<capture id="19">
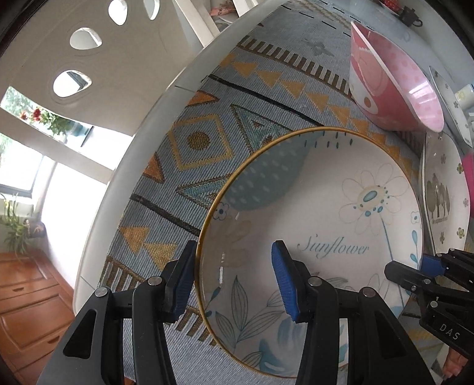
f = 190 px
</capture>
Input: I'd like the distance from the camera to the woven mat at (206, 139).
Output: 5.7 inches.
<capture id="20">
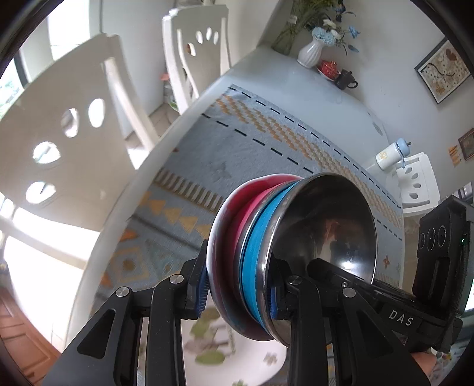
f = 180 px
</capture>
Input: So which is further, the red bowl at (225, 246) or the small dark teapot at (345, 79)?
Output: The small dark teapot.
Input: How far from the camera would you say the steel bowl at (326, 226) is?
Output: 5.8 inches.
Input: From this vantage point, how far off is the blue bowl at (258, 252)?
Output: 3.3 inches.
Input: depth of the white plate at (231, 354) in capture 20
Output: 7.4 inches.
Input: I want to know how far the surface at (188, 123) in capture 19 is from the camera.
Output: 5.8 inches.
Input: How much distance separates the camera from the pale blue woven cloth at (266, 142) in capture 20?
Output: 13.7 inches.
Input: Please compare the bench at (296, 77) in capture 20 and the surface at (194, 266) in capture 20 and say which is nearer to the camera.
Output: The surface at (194, 266) in capture 20.
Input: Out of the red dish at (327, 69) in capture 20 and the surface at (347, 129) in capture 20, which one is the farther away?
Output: The red dish at (327, 69) in capture 20.
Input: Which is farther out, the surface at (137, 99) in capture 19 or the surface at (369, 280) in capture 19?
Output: The surface at (137, 99) in capture 19.
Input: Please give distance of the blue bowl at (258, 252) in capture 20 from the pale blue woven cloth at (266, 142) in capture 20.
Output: 11.9 inches.
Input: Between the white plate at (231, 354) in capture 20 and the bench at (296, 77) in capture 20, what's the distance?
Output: 31.1 inches.
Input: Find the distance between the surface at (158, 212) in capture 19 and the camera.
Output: 5.4 inches.
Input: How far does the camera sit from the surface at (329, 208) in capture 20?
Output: 5.6 inches.
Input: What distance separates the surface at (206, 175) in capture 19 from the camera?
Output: 5.6 inches.
